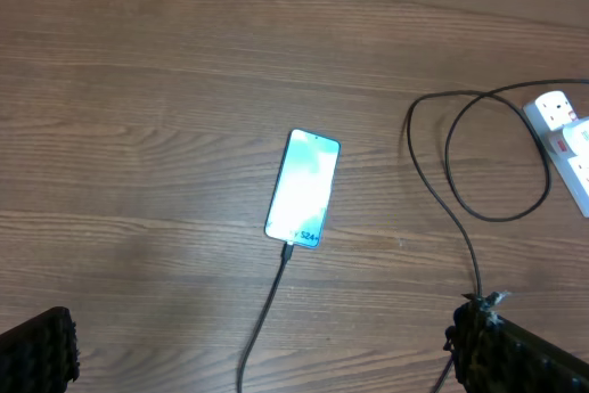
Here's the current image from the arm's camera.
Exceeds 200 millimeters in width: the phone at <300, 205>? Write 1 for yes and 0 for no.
0
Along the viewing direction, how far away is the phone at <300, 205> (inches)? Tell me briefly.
From where the picture was taken, the phone at <300, 205> is about 20 inches away.
